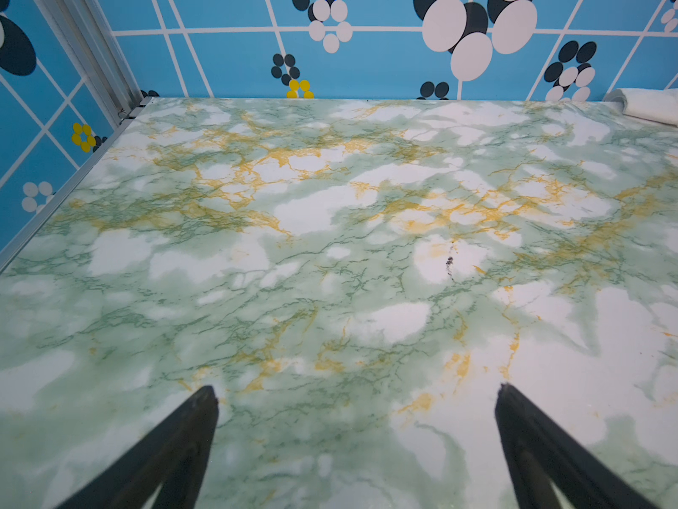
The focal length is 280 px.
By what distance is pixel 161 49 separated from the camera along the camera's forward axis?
0.360 meters

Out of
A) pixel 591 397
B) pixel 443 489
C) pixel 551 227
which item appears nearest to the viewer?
pixel 443 489

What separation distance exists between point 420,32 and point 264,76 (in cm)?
21.2

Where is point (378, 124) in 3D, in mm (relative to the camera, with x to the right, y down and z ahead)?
(48, -146, 329)

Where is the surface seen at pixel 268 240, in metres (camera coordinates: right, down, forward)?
(-0.055, -0.012, 0.226)

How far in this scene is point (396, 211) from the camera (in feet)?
0.802

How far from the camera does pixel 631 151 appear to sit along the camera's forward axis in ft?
0.976

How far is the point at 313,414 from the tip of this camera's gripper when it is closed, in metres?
0.070

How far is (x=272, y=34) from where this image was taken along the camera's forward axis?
34.8 centimetres

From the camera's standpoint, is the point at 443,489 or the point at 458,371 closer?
the point at 443,489

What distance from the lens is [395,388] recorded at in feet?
0.534

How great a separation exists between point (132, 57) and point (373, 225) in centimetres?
38.8

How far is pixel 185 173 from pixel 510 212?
0.988ft

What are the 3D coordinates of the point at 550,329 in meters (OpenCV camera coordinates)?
(0.138, 0.045, 0.181)

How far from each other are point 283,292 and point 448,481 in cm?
13.3

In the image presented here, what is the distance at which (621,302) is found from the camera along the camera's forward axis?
7.52 inches

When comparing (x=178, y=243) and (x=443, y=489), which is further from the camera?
(x=178, y=243)

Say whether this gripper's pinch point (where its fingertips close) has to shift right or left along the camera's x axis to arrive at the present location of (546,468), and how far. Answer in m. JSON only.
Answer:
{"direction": "right", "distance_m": 0.046}

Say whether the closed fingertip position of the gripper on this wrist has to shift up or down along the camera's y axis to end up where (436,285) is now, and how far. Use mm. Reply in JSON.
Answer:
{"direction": "up", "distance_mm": 26}

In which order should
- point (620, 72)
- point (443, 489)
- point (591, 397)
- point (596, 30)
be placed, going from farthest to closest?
point (620, 72) → point (596, 30) → point (591, 397) → point (443, 489)

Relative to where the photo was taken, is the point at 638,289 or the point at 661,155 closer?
the point at 638,289

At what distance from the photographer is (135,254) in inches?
8.60

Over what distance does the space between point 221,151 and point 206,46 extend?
16.6 centimetres

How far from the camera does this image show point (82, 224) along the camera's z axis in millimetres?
236

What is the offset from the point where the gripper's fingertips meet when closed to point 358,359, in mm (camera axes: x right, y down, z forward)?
(9, 12, 76)

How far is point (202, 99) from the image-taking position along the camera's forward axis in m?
0.363

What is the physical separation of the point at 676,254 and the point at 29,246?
0.502 metres
